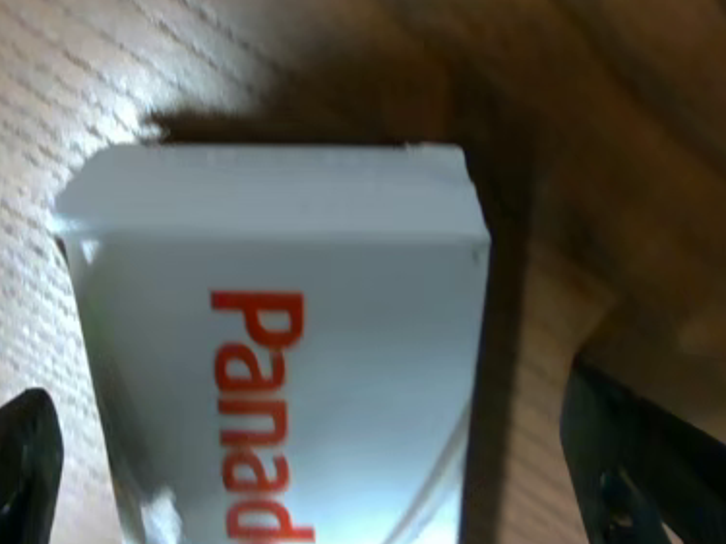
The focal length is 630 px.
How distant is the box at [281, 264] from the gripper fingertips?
About 3.7 cm straight-line.
